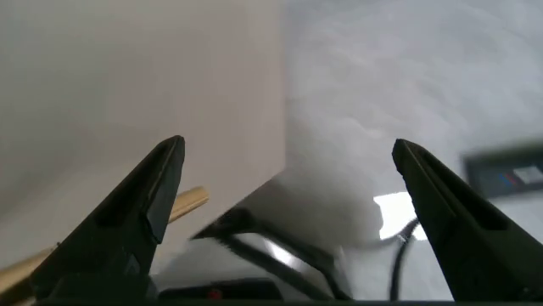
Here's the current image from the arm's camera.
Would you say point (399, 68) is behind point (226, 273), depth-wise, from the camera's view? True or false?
True

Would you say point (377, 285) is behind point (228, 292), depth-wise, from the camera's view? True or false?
True

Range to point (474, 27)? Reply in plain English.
The z-distance from the camera to point (474, 27) is 577 mm.

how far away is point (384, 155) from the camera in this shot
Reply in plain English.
The camera sees point (384, 155) at a depth of 632 mm.

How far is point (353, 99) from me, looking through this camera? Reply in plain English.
As far as I can tell, point (353, 99) is 644 mm from the camera.

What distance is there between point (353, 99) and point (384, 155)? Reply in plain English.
The distance separating point (353, 99) and point (384, 155) is roughly 148 mm.

